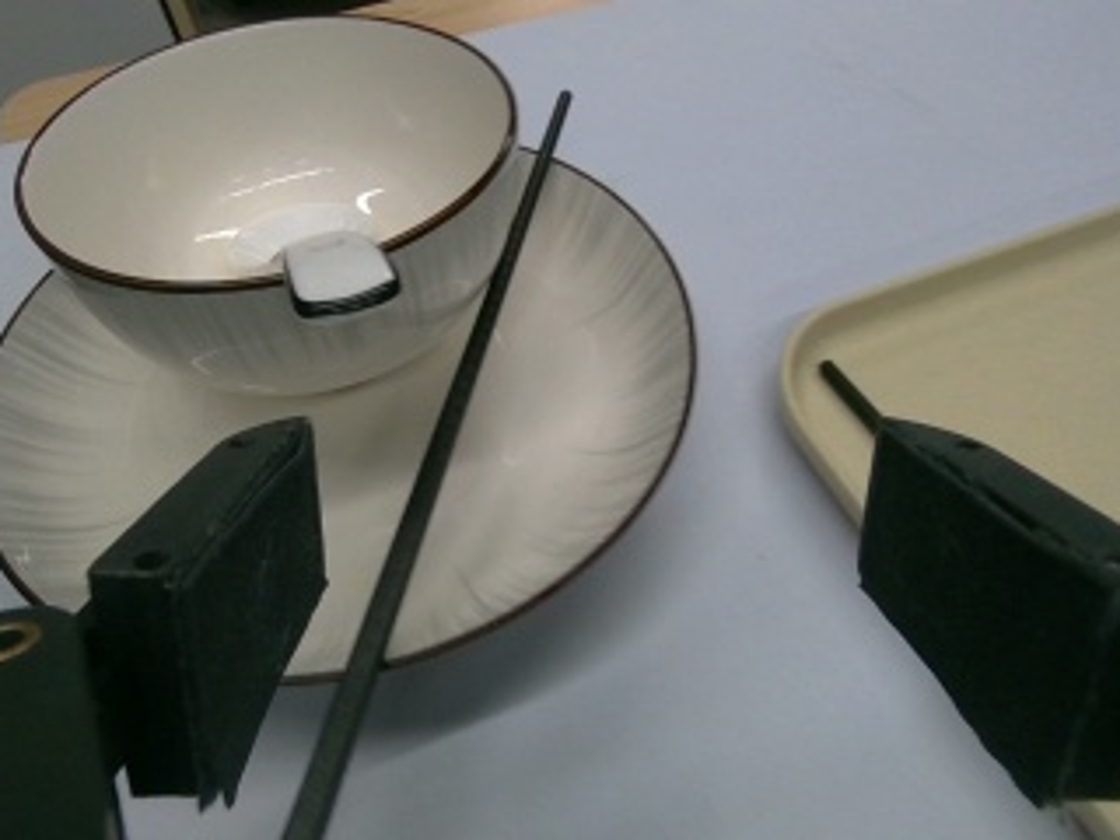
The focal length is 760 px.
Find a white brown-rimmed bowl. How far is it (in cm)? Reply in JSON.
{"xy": [281, 131], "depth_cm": 21.9}
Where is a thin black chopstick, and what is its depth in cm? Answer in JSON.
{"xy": [334, 761], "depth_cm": 13.1}
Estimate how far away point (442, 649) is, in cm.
14.5
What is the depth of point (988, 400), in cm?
20.9
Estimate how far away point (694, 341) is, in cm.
18.8
